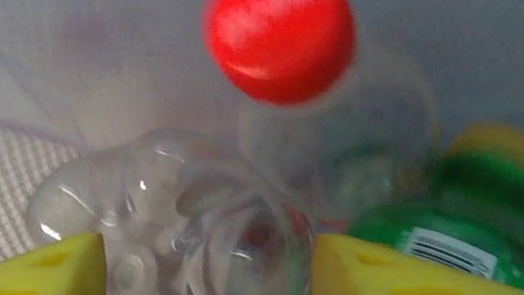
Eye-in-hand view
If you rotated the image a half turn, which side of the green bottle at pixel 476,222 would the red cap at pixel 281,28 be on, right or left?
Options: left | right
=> right
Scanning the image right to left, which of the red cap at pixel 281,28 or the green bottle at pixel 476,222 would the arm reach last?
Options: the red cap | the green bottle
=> the red cap
